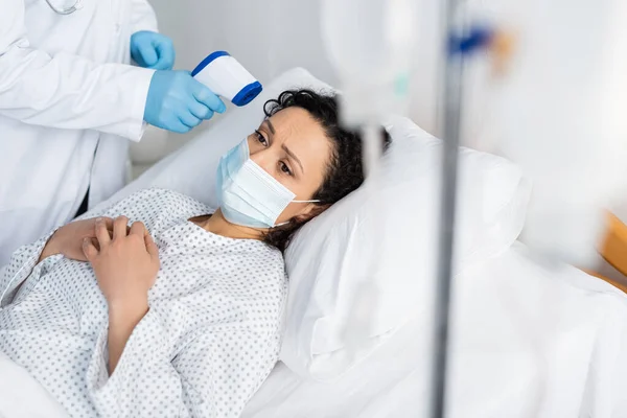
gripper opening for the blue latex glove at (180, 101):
9 centimeters
